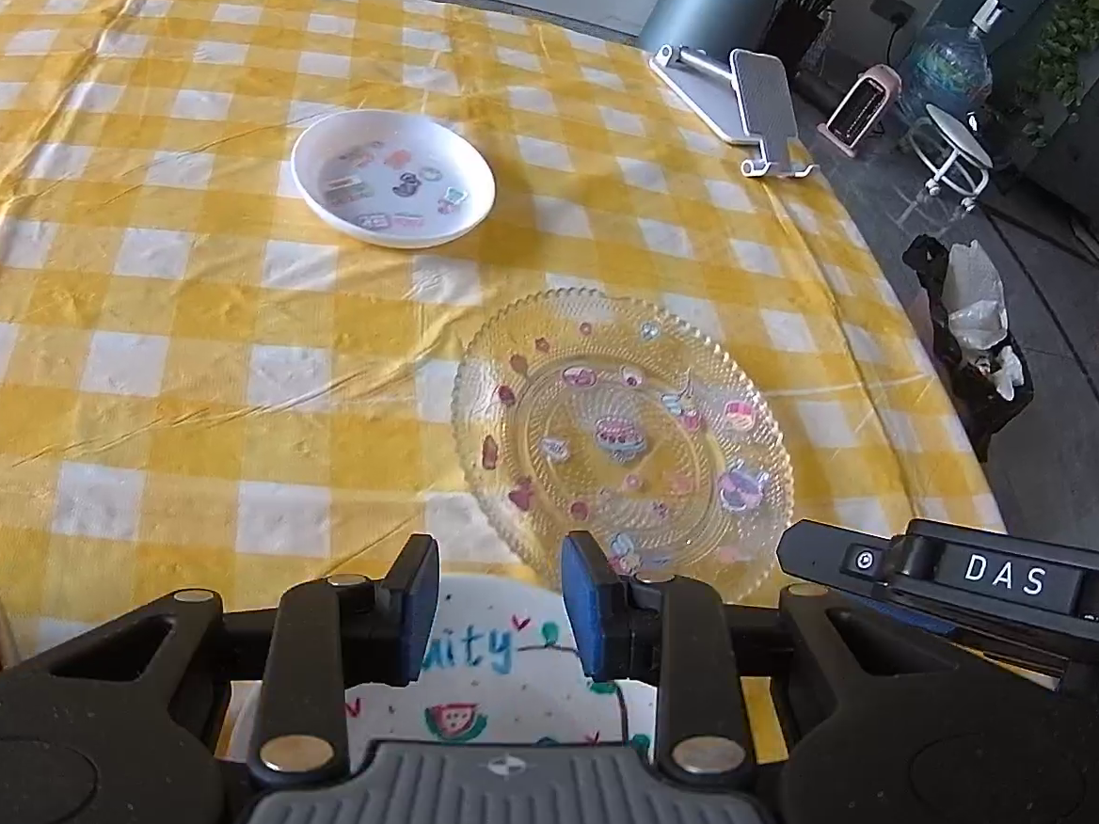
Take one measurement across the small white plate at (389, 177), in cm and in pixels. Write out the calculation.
Real size ≈ 9.7 cm
Edge pixels: (292, 166), (494, 192)
Apparent size = √((494 − 292)² + (192 − 166)²) = 204 px
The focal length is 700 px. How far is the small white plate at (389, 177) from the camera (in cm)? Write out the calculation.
Depth = focal length × real size ÷ apparent size = 700 × 9.7 ÷ 204 = 33.3 cm
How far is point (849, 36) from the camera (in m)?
1.854
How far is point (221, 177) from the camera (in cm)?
30.1
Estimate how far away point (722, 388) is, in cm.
30.7
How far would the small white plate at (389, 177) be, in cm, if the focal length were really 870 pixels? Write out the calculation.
Depth = focal length × real size ÷ apparent size = 870 × 9.7 ÷ 204 = 41.4 cm
